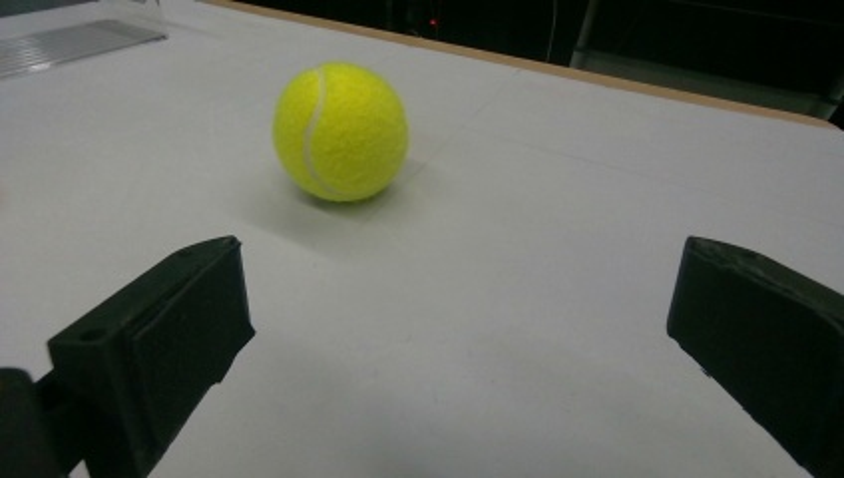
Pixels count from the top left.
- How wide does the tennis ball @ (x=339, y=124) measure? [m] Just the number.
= 0.061
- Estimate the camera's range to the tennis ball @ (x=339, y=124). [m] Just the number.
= 0.185
